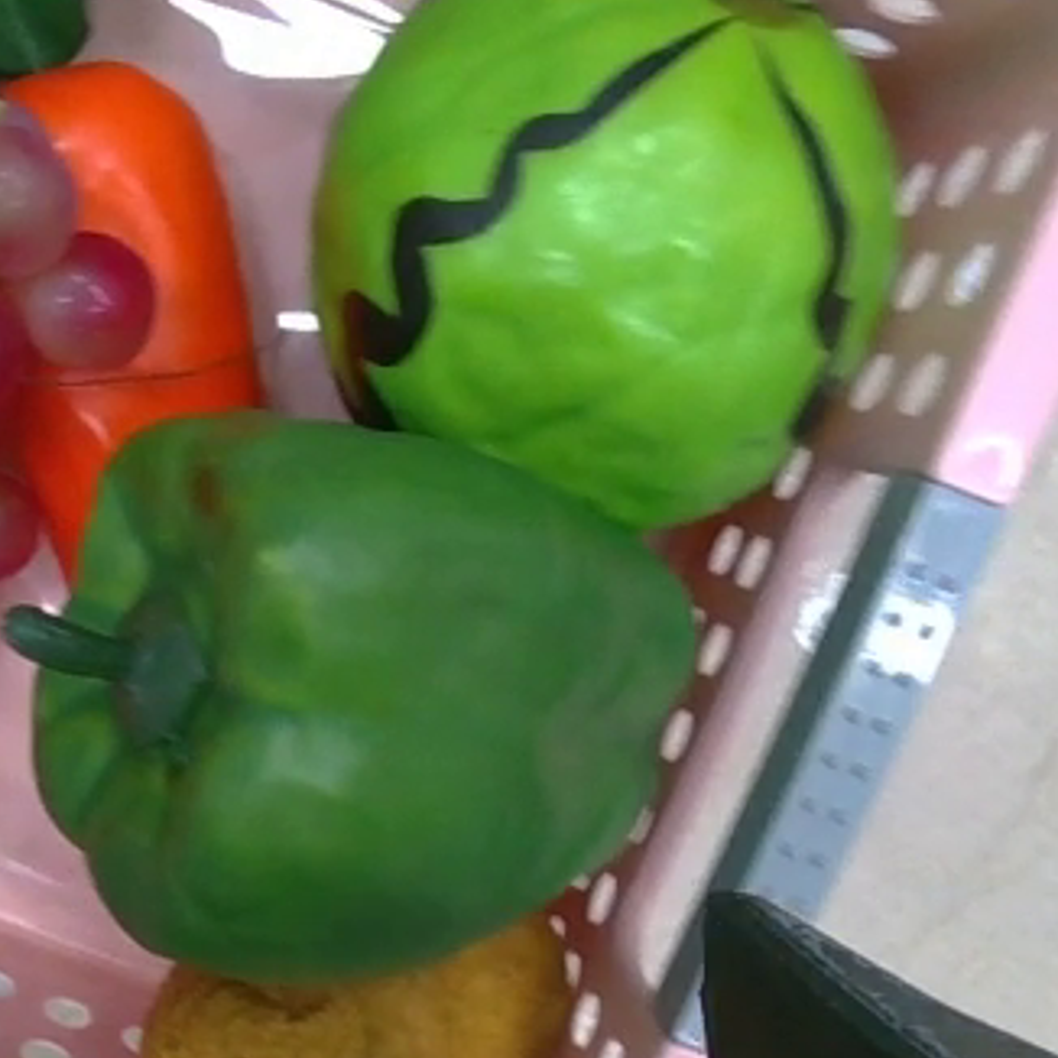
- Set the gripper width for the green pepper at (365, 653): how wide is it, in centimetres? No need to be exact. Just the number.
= 9
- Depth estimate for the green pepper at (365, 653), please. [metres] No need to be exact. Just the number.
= 0.15
